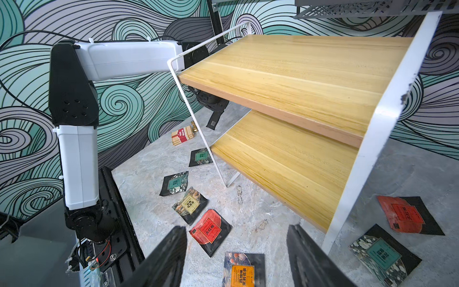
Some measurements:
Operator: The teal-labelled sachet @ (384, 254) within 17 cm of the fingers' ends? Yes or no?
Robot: no
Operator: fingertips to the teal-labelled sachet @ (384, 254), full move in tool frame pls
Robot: right 29.5 cm, down 23.9 cm and forward 13.1 cm
